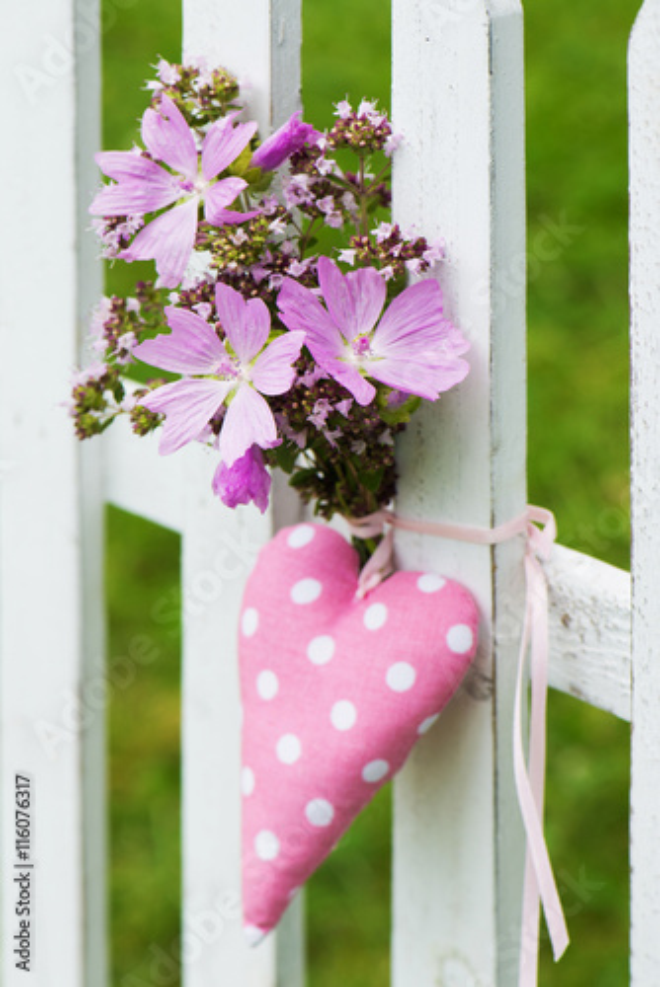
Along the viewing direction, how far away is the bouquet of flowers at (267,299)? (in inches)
~30.4 inches

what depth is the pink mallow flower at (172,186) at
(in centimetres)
~77.6 centimetres

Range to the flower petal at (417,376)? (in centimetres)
~75.7 centimetres

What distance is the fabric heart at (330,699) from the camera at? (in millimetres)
~818 millimetres

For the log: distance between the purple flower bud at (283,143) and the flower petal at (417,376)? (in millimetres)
~91 millimetres

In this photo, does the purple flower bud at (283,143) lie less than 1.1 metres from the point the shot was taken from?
yes

